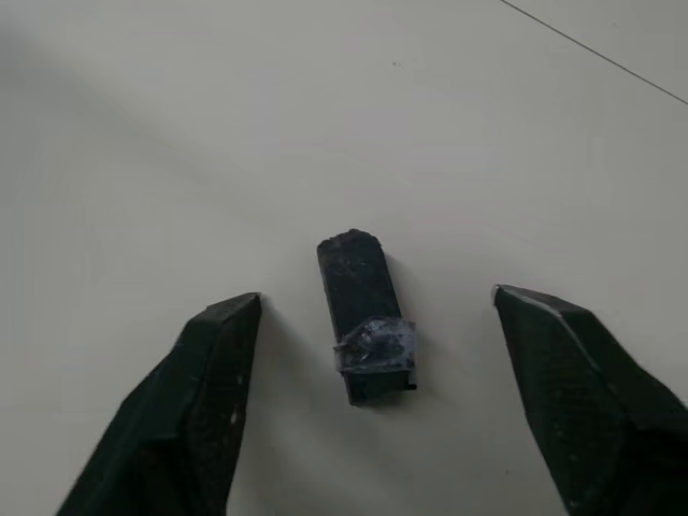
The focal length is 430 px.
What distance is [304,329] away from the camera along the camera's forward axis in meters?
0.11

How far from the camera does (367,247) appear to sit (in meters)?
0.10

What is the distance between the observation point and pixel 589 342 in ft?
0.22

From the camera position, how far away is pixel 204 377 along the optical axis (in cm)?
6.5

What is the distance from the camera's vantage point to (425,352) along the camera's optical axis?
10.9 cm

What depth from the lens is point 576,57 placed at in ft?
0.56

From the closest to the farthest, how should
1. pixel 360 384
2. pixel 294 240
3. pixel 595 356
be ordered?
pixel 595 356, pixel 360 384, pixel 294 240

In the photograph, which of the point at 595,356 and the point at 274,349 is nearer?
the point at 595,356

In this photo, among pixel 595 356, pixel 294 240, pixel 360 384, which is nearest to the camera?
pixel 595 356

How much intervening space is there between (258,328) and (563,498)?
0.241ft

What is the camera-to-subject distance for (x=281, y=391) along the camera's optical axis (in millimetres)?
103

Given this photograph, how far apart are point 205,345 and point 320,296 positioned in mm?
48

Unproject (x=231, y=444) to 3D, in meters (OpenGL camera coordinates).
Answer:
(-0.019, -0.033, -0.075)

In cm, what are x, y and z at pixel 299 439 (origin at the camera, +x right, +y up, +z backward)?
(-0.9, -4.2, -9.8)

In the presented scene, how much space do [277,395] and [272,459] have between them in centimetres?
1.4

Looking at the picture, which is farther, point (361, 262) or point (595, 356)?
point (361, 262)

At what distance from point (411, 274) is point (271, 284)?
38mm

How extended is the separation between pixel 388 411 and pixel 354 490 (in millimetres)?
19

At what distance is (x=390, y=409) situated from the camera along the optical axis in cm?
10.3

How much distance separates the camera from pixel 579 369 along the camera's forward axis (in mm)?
66

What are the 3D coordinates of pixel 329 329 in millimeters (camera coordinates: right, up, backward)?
(-3, -18, -111)

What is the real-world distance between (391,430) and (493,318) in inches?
1.55

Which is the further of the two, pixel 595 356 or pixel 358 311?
pixel 358 311
